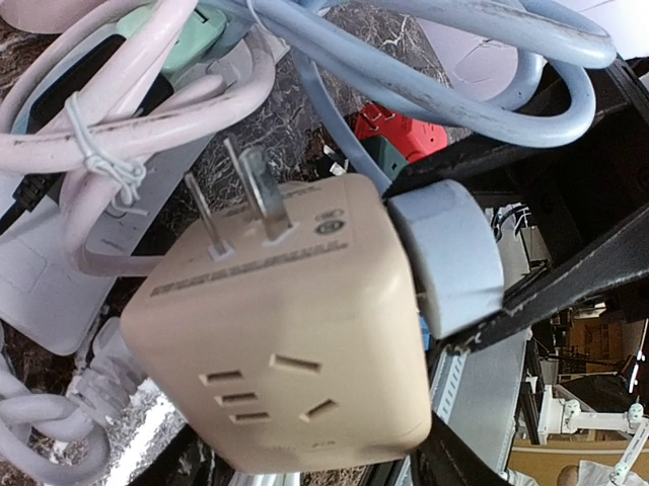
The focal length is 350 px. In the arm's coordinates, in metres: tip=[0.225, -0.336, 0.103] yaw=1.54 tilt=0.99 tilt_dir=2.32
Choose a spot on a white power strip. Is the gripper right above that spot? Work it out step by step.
White power strip: pixel (53, 303)
Spot straight below the gripper: (324, 428)
Gap right in the image ≈ -0.066 m
Gap up in the image ≈ 0.035 m
Image right, in the arm's axes = (cos(yaw), sin(yaw)) = (cos(1.54), sin(1.54)) = (0.031, 1.000)
Image up, in the arm's axes = (-sin(yaw), cos(yaw)) = (-1.000, 0.031)
Move = gap right × image right + gap up × image up = -0.066 × (0.031, 1.000) + 0.035 × (-1.000, 0.031) = (-0.037, -0.065) m
Target = tip + move = (0.225, -0.336) + (-0.037, -0.065) = (0.188, -0.401) m
Length of the move = √((-0.037)² + (-0.065)²) = 0.075 m
Lined up (within 0.02 m)? 0.075 ≥ 0.02, so no
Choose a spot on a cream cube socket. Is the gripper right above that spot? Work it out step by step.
Cream cube socket: pixel (282, 343)
Spot straight below the gripper: (324, 428)
Gap right in the image ≈ -0.040 m
Gap up in the image ≈ 0.029 m
Image right, in the arm's axes = (cos(yaw), sin(yaw)) = (cos(1.54), sin(1.54)) = (0.031, 1.000)
Image up, in the arm's axes = (-sin(yaw), cos(yaw)) = (-1.000, 0.031)
Move = gap right × image right + gap up × image up = -0.040 × (0.031, 1.000) + 0.029 × (-1.000, 0.031) = (-0.030, -0.039) m
Target = tip + move = (0.225, -0.336) + (-0.030, -0.039) = (0.195, -0.375) m
Length of the move = √((-0.030)² + (-0.039)²) = 0.049 m
Lined up (within 0.02 m)? 0.049 ≥ 0.02, so no
